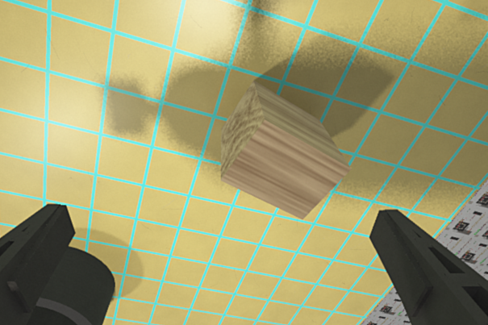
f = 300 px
> Along the approach axis only, how far from the fingertips to the block?
About 2.0 inches
> Is the roll of tape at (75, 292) inside 6 inches of the manipulator's finger tips? Return a boolean.
False
> what in-plane offset gets the end effector aligned with the spot at (373, 262) in the wrist cam view
Right: 5.5 inches and down: 6.7 inches
> The block on the left side of the tool? Return a boolean.
False
> In this wrist-cam shot, is the spot at (60, 168) right of the fingers? Return a boolean.
False
